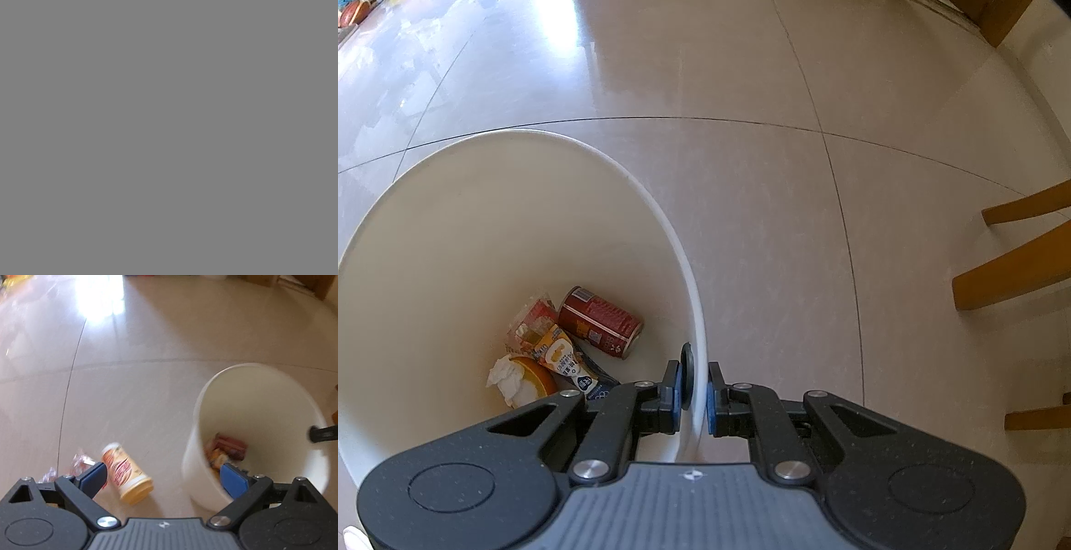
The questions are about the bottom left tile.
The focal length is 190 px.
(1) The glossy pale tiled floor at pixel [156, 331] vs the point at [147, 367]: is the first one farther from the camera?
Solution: yes
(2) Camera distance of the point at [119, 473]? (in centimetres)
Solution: approx. 38.1cm
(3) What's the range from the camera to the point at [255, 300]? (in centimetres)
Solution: approx. 96.8cm
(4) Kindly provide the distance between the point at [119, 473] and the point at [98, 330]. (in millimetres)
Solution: approx. 557mm
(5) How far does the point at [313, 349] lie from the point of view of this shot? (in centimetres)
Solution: approx. 82.4cm
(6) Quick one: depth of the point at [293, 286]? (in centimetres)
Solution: approx. 137.5cm
